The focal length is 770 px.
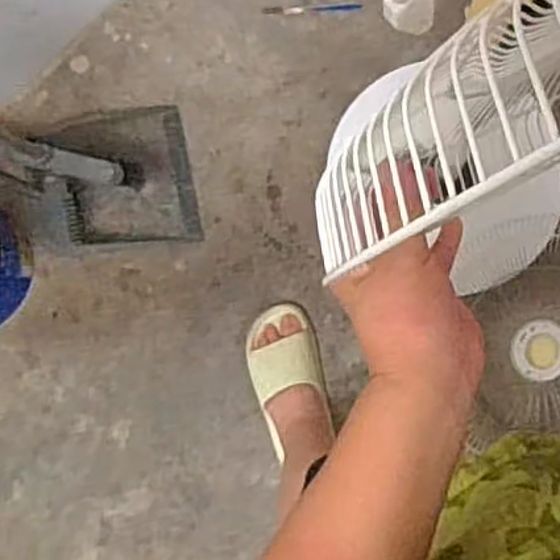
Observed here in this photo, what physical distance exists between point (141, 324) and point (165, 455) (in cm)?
20.2

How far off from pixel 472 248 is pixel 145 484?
610 millimetres

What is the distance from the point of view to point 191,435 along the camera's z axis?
1265 millimetres

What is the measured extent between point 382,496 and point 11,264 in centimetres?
98.7

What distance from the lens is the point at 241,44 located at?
4.139ft

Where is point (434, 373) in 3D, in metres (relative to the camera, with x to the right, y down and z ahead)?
(0.075, 0.045, 0.370)

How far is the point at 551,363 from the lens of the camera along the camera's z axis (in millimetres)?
1165

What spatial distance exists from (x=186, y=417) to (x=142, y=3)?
68.0 centimetres

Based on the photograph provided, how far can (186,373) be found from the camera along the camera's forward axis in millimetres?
1266

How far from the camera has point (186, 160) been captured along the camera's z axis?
1.280 meters

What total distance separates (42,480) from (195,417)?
23.3cm

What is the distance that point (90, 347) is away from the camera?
1.288 m

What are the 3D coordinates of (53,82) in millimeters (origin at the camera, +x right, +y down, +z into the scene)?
(-353, -321, 1294)

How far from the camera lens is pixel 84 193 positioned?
4.060 ft

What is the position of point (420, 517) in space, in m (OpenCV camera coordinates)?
(0.068, 0.111, 0.368)

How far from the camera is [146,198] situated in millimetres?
1283

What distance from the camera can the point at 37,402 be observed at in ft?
4.227
